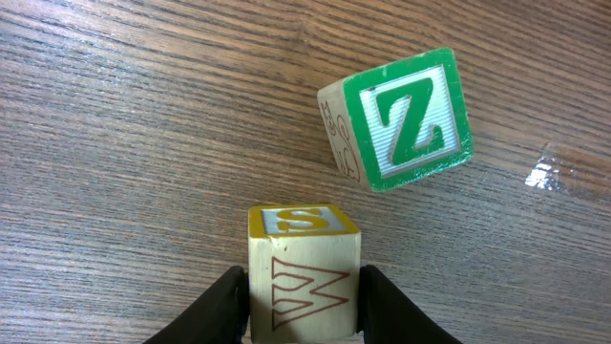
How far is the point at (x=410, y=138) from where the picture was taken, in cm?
It's about 7.8 centimetres away.

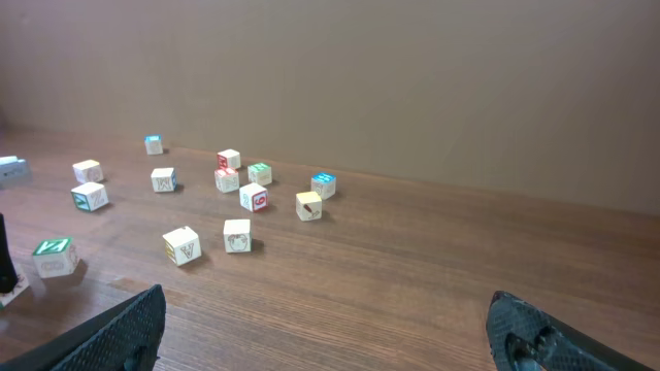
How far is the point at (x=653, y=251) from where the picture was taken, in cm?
It's about 44.5 centimetres away.

